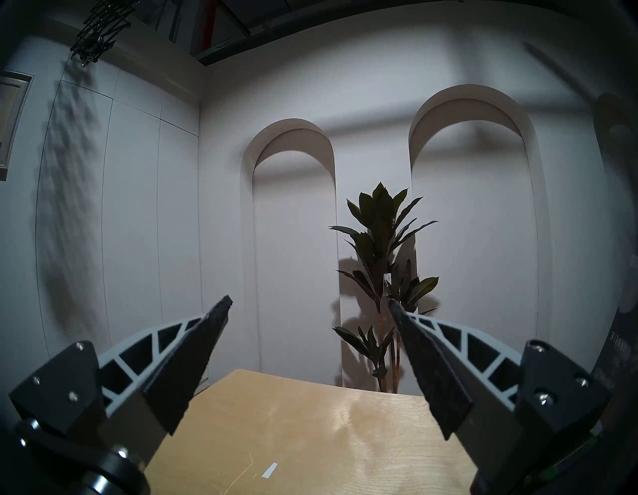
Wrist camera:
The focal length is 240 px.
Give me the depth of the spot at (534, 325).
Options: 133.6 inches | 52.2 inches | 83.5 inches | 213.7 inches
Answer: 52.2 inches
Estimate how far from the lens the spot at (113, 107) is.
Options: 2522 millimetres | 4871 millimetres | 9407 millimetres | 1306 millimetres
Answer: 1306 millimetres
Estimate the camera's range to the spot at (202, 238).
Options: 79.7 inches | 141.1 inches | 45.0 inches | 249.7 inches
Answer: 79.7 inches
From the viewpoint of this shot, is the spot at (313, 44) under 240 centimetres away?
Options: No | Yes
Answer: Yes
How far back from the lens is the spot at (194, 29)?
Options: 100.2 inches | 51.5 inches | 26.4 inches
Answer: 100.2 inches
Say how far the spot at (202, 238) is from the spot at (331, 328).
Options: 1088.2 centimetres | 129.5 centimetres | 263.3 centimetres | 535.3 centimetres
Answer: 129.5 centimetres
